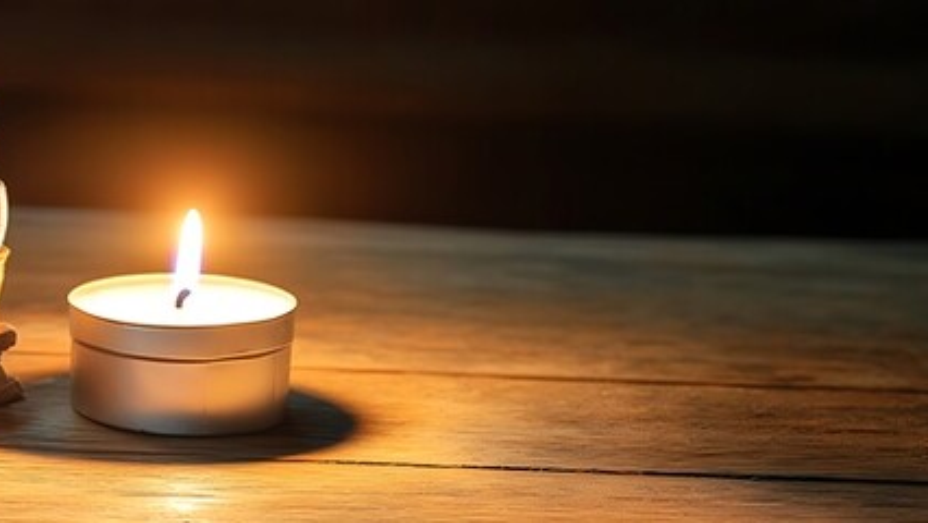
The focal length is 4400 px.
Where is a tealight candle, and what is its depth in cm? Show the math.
Pixel: (181, 349)
Edges: (72, 347), (288, 349)
Apparent span = sqrt((288 - 72)^2 + (349 - 347)^2) = 216 px
Real span ≈ 4.3 cm
Distance from the camera = focal length * real span / apparent span = 4400 * 4.3 / 216 = 87.6 cm
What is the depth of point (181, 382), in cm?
86.9
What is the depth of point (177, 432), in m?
0.875
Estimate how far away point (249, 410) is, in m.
0.875
